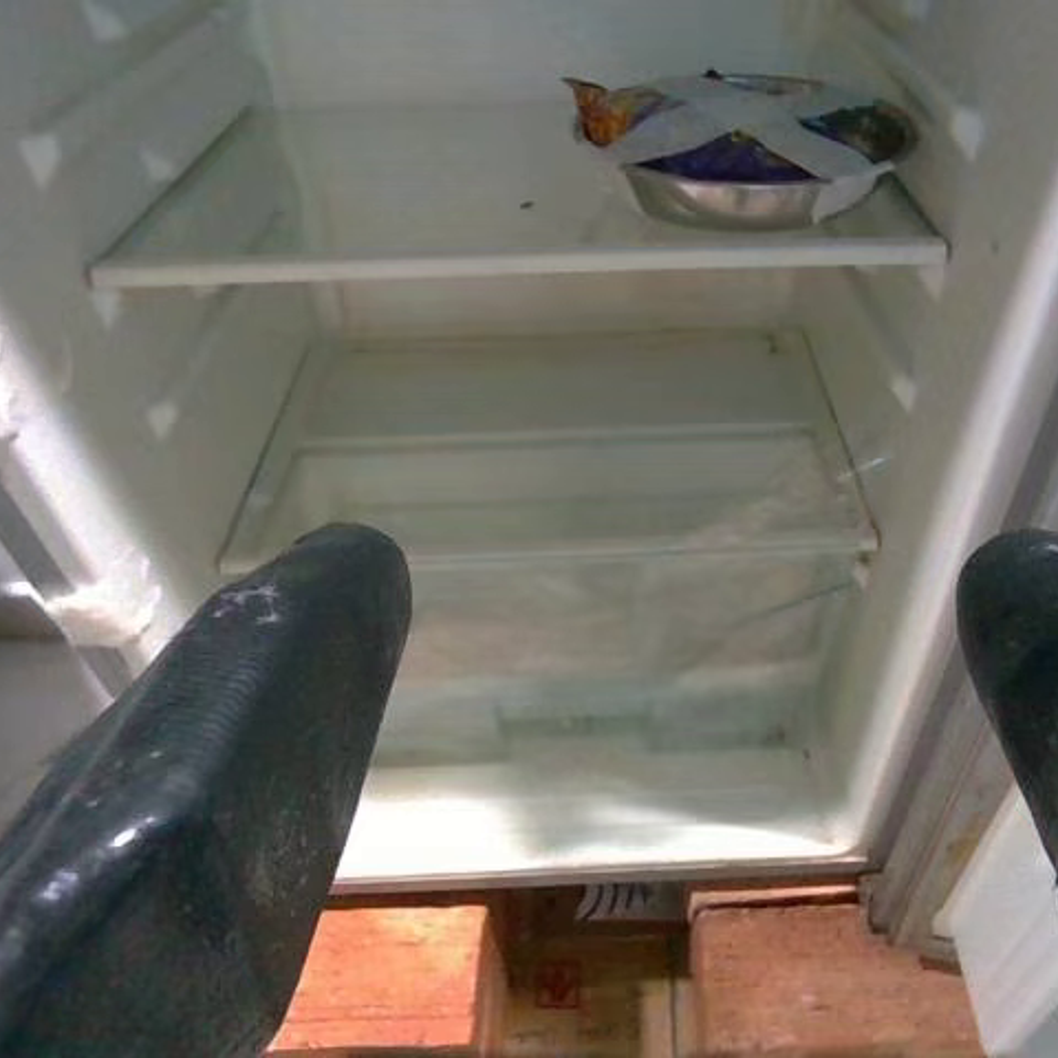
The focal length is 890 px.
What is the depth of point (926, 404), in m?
0.432
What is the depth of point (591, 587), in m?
0.542
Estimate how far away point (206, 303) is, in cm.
48.6
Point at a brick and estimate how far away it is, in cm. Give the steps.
Location: (790, 979)
Opposite edges: (695, 981), (962, 981)
Size in the image = 962 - 695 = 267 px
Real size ≈ 18.0 cm
Depth = focal length * real size / size in the image = 890 * 18.0 / 267 = 60.0 cm
